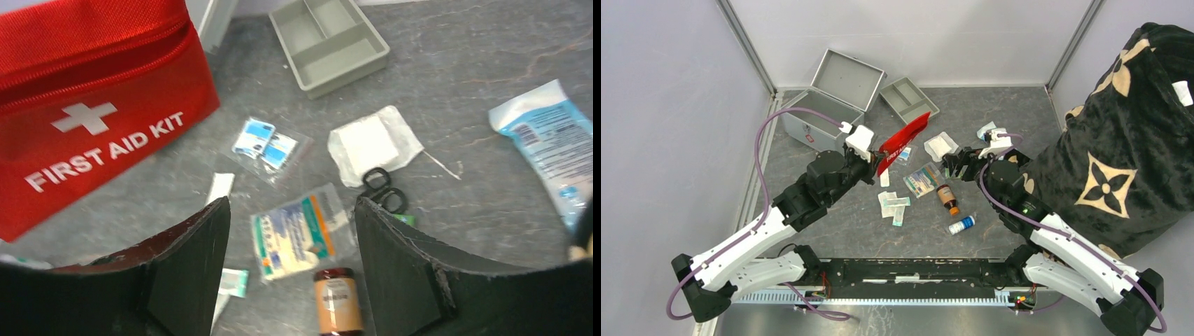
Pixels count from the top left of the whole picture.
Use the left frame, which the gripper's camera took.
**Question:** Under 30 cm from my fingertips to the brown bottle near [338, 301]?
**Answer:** yes

